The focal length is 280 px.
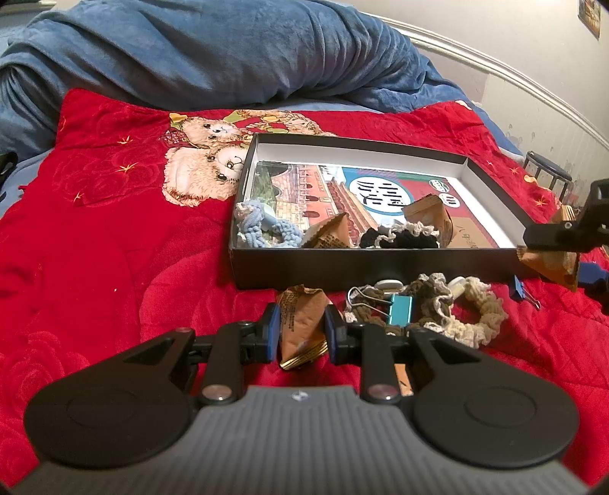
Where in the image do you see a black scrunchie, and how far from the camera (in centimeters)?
[399, 237], 19.2 centimeters

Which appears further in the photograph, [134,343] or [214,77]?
[214,77]

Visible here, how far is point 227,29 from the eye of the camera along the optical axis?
43.5 centimetres

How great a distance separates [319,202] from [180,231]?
140 millimetres

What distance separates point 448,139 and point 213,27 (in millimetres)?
573

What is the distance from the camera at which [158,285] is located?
0.592ft

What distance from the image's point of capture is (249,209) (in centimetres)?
19.1

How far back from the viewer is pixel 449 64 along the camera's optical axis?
3.228 ft

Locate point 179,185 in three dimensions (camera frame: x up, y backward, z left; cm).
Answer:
(6.3, -29.1, 13.5)

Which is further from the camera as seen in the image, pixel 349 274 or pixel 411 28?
pixel 411 28

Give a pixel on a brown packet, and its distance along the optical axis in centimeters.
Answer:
(301, 328), 14.1 centimeters

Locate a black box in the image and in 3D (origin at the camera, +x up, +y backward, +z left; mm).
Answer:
[341,272], at (-20, -192, -28)

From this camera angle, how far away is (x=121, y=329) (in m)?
0.147

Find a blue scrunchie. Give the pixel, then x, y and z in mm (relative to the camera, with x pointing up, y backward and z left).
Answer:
(259,225), at (12, -194, 29)

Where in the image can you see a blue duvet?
(227, 57)

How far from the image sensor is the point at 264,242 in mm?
197

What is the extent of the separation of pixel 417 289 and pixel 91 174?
15.07 inches

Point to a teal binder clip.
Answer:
(399, 307)

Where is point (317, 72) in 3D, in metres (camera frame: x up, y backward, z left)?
(0.419, -0.609, -0.040)

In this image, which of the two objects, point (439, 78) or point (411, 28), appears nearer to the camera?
point (439, 78)

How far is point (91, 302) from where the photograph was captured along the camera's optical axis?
0.155 m

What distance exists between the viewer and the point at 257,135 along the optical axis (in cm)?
33.8

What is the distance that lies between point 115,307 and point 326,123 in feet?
1.600
